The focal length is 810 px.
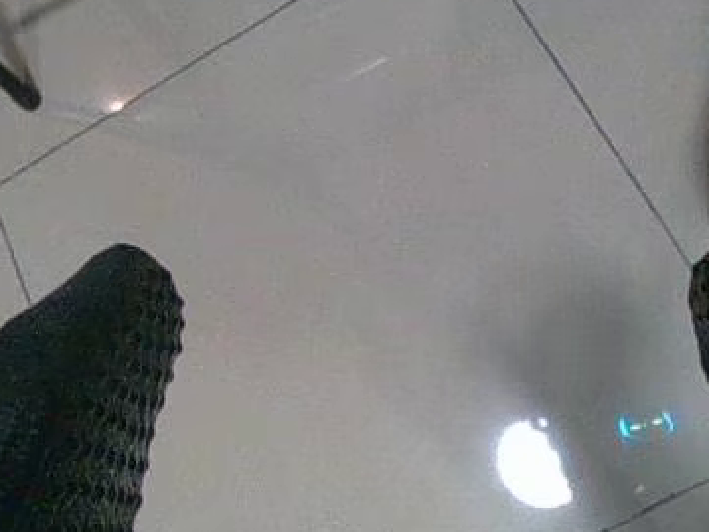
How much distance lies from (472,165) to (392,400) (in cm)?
22.3

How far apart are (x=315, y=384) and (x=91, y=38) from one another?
0.444 meters

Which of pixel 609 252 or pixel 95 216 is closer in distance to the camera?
pixel 609 252

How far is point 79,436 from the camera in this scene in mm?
70

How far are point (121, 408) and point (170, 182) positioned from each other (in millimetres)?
751

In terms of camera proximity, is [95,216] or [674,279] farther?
[95,216]

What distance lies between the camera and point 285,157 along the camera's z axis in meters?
0.774

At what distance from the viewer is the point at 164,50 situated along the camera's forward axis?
0.825 m

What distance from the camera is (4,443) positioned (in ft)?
0.209

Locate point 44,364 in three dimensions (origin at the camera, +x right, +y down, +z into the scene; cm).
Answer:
(-2.7, 0.9, 7.2)

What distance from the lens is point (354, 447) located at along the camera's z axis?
2.358ft

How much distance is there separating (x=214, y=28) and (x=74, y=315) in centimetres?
78.4

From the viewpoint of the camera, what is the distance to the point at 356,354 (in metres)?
0.728

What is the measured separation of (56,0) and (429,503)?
0.653 m

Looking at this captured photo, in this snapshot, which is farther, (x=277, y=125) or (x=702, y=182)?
(x=277, y=125)

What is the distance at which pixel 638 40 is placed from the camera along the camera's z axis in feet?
2.291

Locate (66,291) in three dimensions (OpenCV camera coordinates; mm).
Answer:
(-32, 3, 90)

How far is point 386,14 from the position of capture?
765 millimetres

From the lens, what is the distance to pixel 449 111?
736mm

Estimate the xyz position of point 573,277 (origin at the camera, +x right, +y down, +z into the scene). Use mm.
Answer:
(187, 10, 685)

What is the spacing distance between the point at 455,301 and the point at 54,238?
423mm
